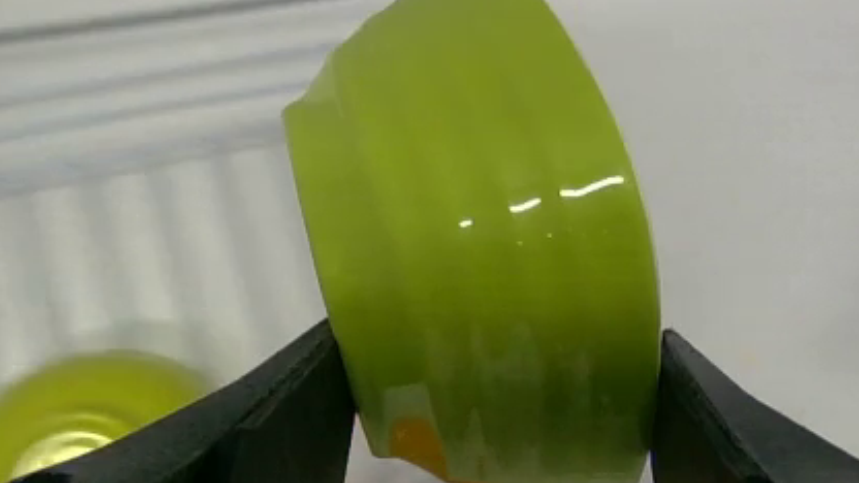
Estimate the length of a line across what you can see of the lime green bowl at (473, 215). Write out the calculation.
Physical size ≈ 5.1 cm
Edges: (323, 288), (639, 198)
Size in pixels = sqrt((639 - 323)^2 + (288 - 198)^2) = 329 px
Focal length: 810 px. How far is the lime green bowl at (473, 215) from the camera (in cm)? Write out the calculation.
Depth = focal length * physical size / size in pixels = 810 * 5.1 / 329 = 12.6 cm
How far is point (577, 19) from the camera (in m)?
0.505
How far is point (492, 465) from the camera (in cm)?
13.4
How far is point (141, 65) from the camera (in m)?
0.411
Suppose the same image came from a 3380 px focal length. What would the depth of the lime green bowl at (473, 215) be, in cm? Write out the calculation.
Depth = focal length * physical size / size in pixels = 3380 * 5.1 / 329 = 52.4 cm
